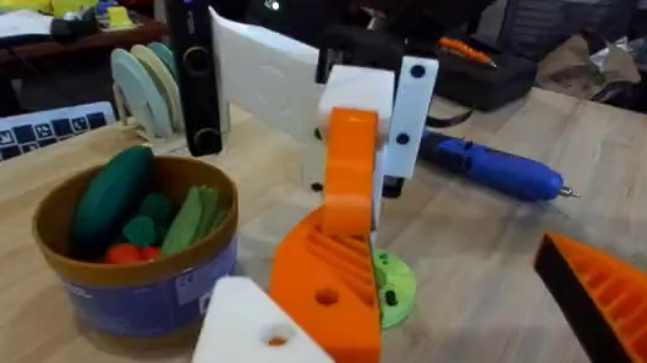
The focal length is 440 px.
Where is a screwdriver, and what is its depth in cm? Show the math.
Location: (497, 169)
Opposite edges: (493, 187), (505, 153)
Size in pixels = √((505 - 493)² + (187 - 153)²) = 36 px
Actual size ≈ 4.4 cm
Distance = focal length × actual size / size in pixels = 440 × 4.4 / 36 = 53.8 cm
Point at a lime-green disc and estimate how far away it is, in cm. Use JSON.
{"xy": [395, 279], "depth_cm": 38.8}
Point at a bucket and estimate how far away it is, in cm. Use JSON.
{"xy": [143, 298], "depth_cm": 28.4}
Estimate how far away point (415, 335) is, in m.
0.365
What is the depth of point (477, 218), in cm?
50.7
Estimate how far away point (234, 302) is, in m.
0.113
